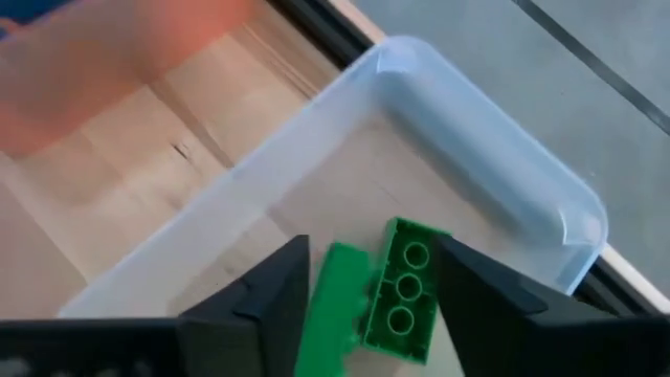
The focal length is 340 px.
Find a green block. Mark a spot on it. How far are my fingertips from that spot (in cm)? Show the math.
Where the fingertips would meet: at (373, 247), depth ≈ 10.9 cm
Green block: at (396, 329), depth ≈ 16.1 cm
Ahead = object depth − fingertip depth = 16.1 − 10.9 = 5.2 cm
Right of the fingertips ≈ 1.6 cm
Down from the fingertips ≈ 4.8 cm
Distance = √(ahead² + right² + down²) = √(5.2² + 1.6² + 4.8²) = 7.3 cm
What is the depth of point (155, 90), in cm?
20.0
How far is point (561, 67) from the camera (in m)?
1.343
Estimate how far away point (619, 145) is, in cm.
127.9
